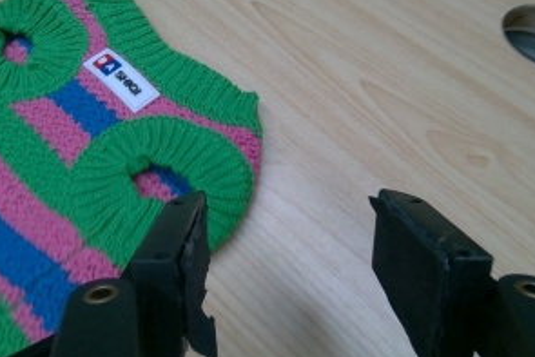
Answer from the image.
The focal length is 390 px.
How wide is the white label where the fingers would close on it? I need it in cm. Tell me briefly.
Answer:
The width across the white label works out to 1.3cm.
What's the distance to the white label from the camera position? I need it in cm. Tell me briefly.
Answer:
From the lens, the white label is about 17.5cm away.
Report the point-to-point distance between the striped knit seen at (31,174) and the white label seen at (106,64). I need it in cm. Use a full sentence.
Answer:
A string stretched from the striped knit seen at (31,174) to the white label seen at (106,64) would measure 5.9cm.
